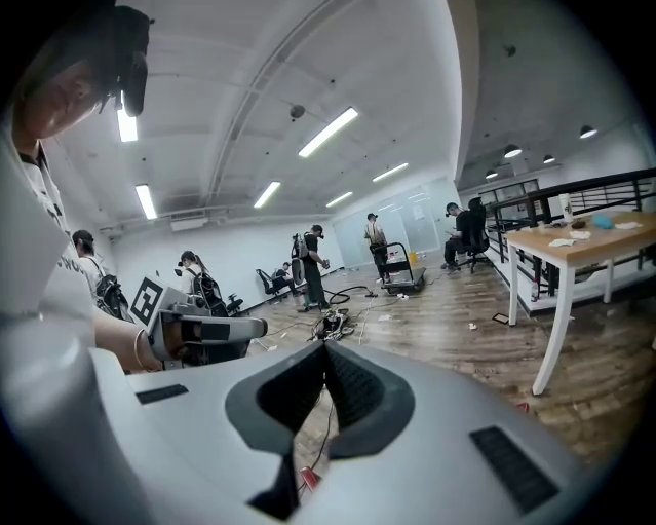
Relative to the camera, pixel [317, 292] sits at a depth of 2.8 metres.
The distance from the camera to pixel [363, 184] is 5.6 metres.
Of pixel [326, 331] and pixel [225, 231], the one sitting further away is pixel [225, 231].
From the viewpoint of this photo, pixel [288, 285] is 4.8 metres away.
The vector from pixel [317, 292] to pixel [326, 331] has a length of 1.0 metres.
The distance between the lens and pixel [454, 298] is 1.6 metres.
